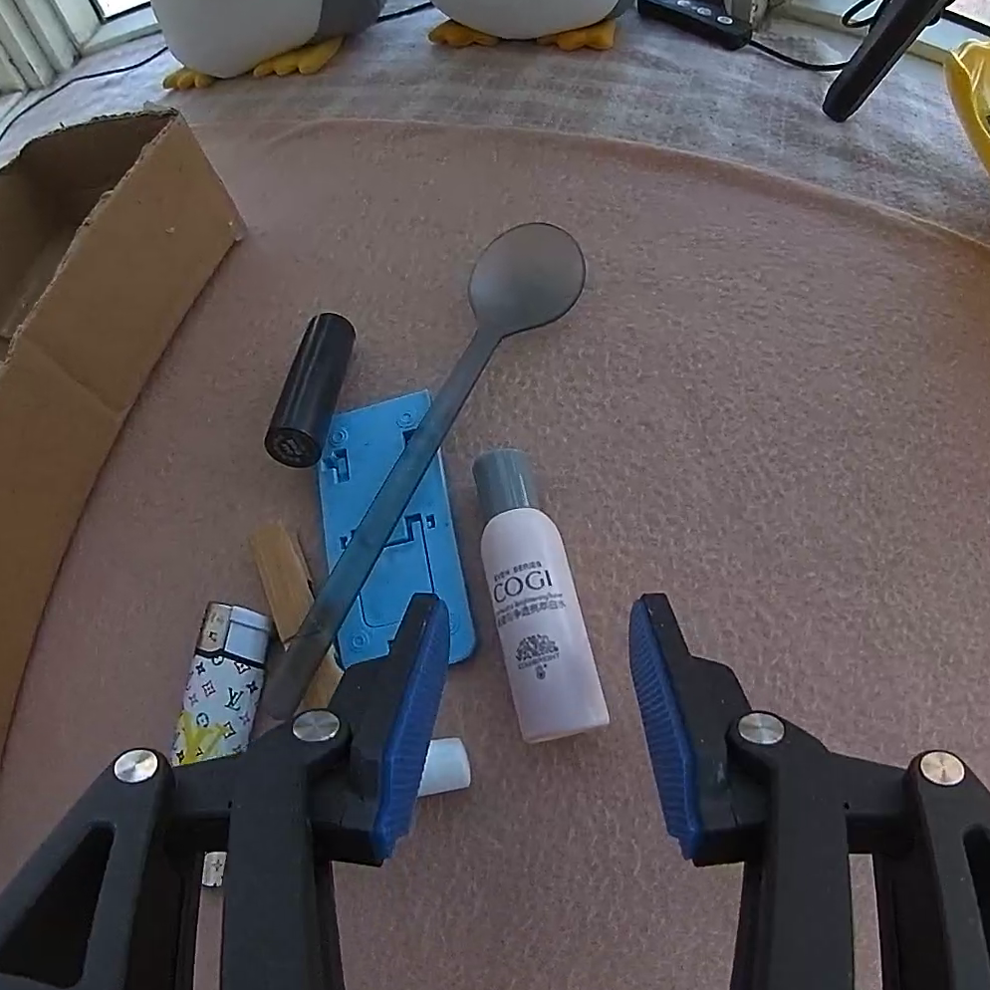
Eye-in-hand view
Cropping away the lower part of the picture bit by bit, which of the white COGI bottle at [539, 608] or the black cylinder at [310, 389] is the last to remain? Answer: The black cylinder
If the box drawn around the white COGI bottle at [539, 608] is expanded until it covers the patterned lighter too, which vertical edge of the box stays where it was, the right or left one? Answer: Right
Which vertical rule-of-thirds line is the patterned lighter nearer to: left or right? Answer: Left
